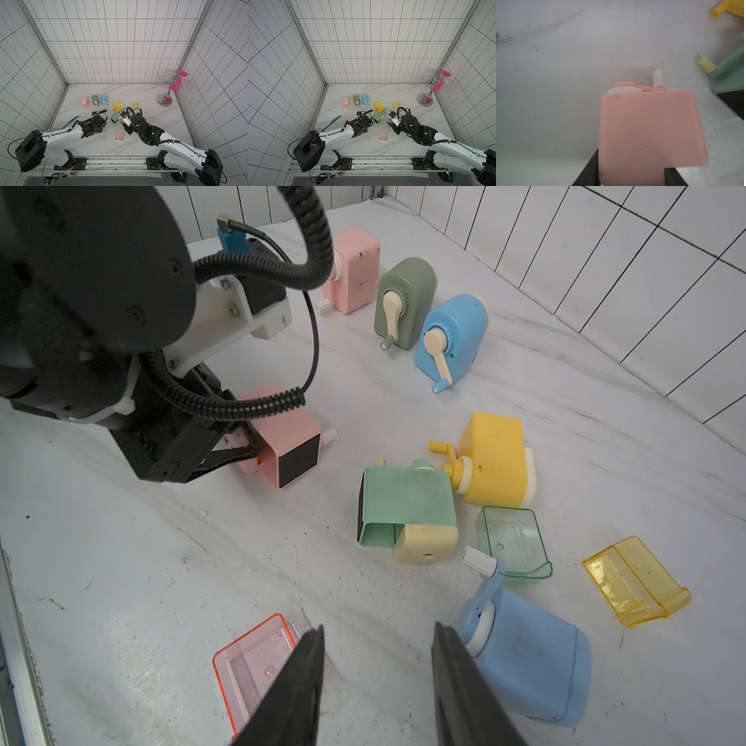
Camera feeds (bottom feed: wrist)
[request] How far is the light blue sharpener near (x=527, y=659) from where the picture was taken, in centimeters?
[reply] 18.9 centimeters.
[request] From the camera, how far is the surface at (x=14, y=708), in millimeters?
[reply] 213 millimeters.
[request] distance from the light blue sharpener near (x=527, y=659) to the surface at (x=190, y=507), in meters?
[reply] 0.287 meters.
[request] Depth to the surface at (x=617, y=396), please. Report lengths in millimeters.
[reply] 433 millimeters.
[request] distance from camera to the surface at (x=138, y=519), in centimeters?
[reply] 28.2 centimeters.
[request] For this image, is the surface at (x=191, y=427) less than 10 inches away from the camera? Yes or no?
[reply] Yes.
